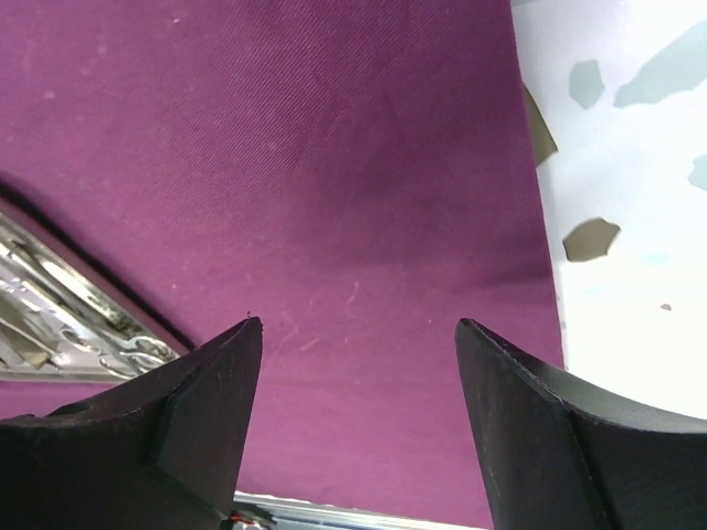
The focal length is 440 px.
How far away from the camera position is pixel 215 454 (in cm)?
10.0

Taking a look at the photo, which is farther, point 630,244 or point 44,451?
point 630,244

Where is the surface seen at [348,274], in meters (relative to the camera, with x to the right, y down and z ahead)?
(-0.005, 0.001, 0.166)

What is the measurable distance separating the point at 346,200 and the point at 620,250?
86 mm

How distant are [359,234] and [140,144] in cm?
7.5

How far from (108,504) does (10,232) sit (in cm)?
17.3

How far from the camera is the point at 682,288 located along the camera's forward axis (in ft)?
0.45

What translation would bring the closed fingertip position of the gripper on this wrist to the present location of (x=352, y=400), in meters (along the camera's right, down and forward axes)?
(-0.004, 0.059, 0.110)

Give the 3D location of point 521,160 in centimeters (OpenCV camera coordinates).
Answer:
(4.2, -2.9, 11.4)

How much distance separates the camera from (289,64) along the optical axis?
0.11 meters

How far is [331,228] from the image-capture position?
0.15 meters

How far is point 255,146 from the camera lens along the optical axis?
0.13 metres

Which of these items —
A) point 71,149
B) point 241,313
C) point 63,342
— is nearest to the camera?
point 71,149

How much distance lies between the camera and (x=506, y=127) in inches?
4.25

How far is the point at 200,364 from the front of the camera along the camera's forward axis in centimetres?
9.7

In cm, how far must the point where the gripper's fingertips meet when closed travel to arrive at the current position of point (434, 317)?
4.1

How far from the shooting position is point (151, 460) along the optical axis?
0.230 ft

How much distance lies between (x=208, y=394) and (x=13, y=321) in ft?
0.77

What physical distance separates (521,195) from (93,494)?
0.12 metres

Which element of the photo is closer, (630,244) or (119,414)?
(119,414)

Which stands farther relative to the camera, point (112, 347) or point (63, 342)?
point (63, 342)

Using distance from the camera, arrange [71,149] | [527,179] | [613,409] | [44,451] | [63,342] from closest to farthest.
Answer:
[44,451], [613,409], [527,179], [71,149], [63,342]

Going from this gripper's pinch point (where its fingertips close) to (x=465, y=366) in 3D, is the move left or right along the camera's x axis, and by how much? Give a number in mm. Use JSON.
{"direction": "right", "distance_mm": 33}

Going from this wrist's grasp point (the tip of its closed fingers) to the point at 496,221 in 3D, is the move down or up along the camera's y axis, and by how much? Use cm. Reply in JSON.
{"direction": "up", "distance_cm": 3.3}

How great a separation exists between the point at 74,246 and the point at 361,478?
1.002 feet

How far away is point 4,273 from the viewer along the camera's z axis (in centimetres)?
20.5

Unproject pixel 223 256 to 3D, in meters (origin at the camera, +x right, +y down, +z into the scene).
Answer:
(-0.055, -0.006, 0.174)
